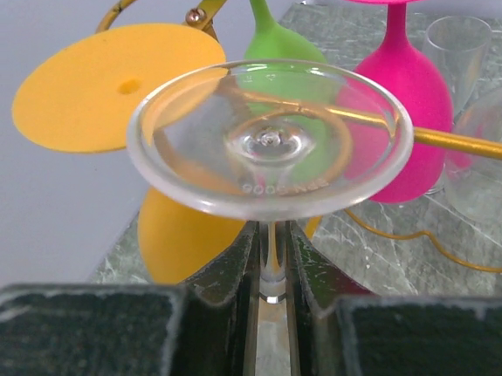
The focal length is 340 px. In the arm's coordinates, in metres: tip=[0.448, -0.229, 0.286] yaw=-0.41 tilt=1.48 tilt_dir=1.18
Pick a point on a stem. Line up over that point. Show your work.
Stem: at (264, 20)
Spot straight below the gripper: (335, 342)
Error right in the picture ≈ -0.005 m
Error up in the picture ≈ 0.123 m
Picture right, in the arm's axes = (cos(yaw), sin(yaw)) = (cos(-0.41), sin(-0.41)) = (0.917, -0.399)
Picture up, in the arm's axes = (-sin(yaw), cos(yaw)) = (0.399, 0.917)
Move = error right × picture right + error up × picture up = -0.005 × (0.917, -0.399) + 0.123 × (0.399, 0.917) = (0.044, 0.115) m
Goal = tip + move = (0.448, -0.229) + (0.044, 0.115) = (0.492, -0.114) m
Length of the move = √(0.044² + 0.115²) = 0.123 m
Lined up before moving (within 0.02 m)? 0.123 ≥ 0.02, so no
